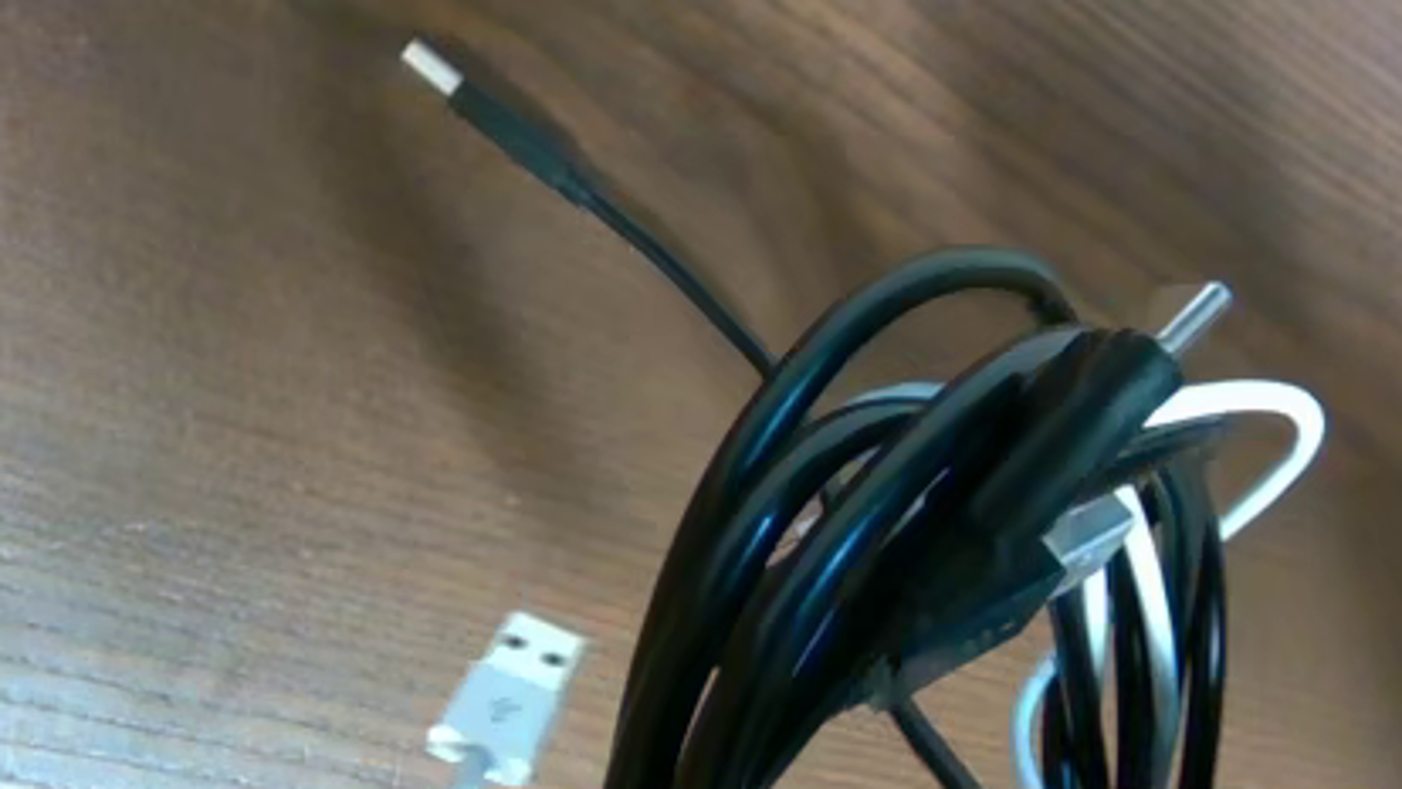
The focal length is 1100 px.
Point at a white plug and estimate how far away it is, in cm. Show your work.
Position in the image: (499, 719)
Endpoints: (479, 753), (540, 621)
Size in pixels = √((540 - 479)² + (753 - 621)²) = 145 px
Actual size ≈ 3.2 cm
Depth = focal length × actual size / size in pixels = 1100 × 3.2 / 145 = 24.3 cm
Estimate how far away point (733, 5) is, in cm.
25.8
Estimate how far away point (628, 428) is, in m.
0.26
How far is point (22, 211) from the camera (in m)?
0.20
